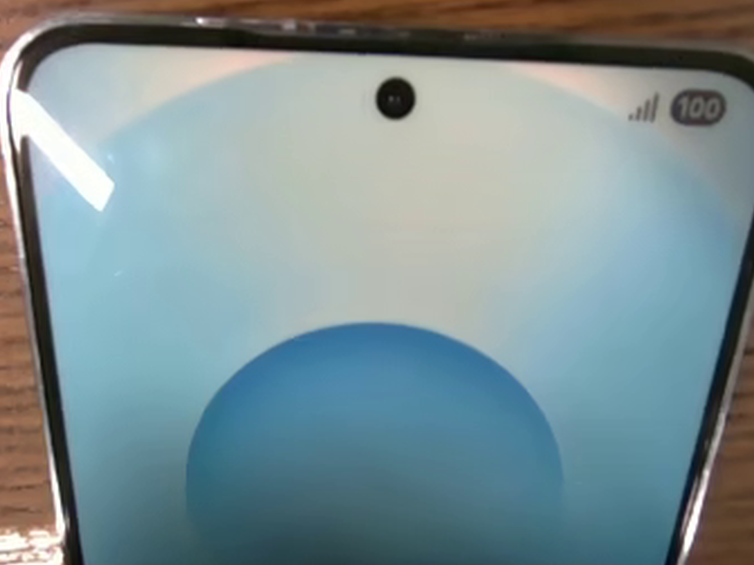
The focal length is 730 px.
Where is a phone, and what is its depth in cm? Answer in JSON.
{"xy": [398, 238], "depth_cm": 6.7}
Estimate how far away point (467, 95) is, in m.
0.062
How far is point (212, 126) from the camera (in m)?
0.064
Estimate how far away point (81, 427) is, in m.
0.074
